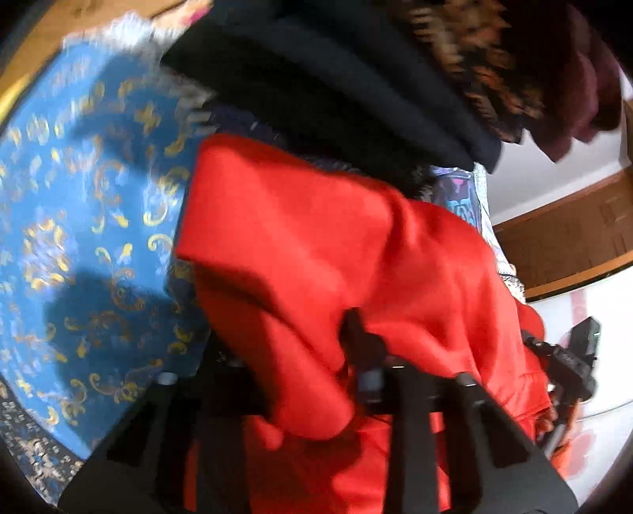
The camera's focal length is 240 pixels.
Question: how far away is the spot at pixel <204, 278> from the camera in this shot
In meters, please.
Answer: 0.085 m

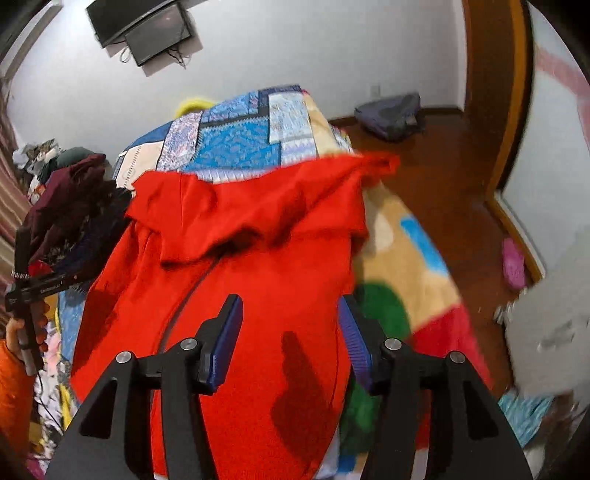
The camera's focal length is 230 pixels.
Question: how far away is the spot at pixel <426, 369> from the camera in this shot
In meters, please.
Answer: 0.061 m

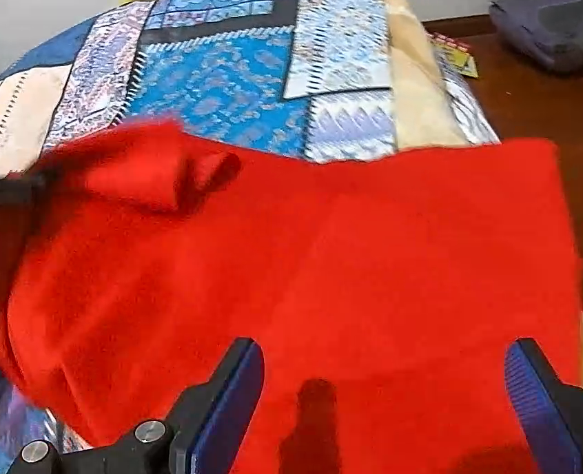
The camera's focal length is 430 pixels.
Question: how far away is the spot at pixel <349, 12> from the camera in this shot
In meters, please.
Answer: 0.483 m

